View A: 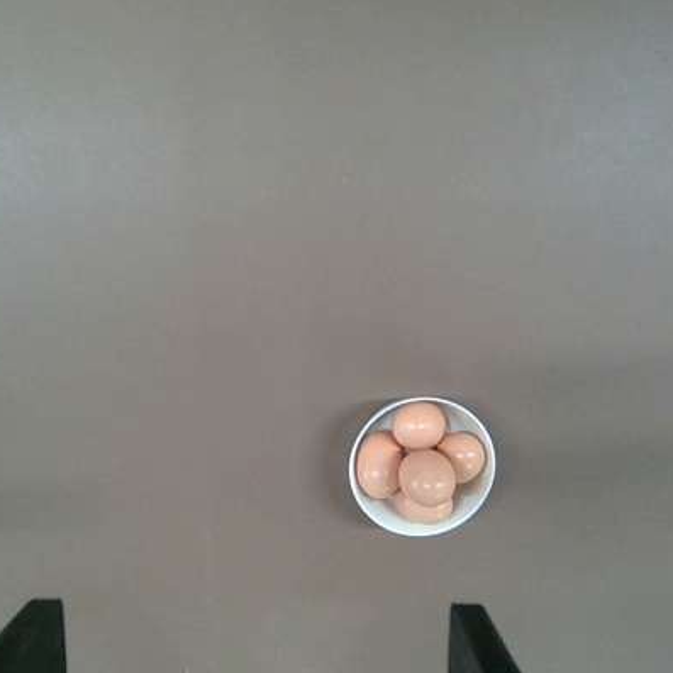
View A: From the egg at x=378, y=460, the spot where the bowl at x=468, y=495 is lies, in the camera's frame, 8 centimetres to the right, 3 centimetres down and 1 centimetre forward.
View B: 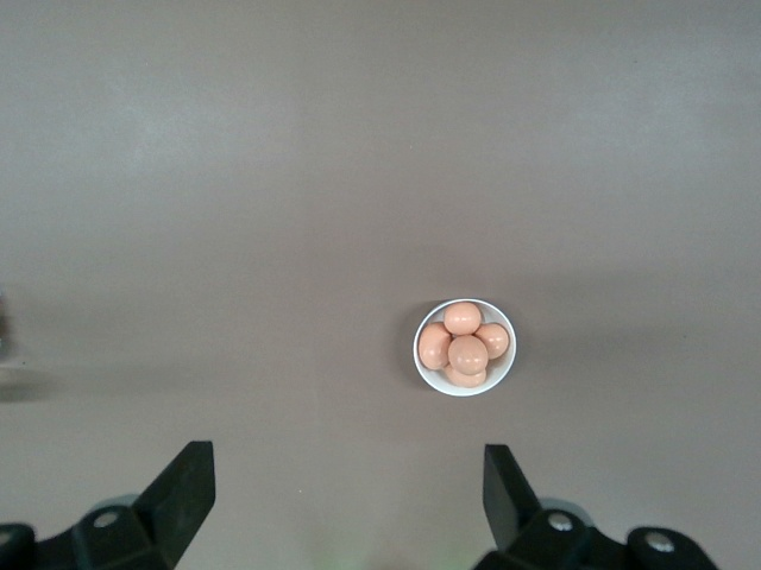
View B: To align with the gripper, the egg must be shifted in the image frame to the left.
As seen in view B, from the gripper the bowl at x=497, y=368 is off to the right.
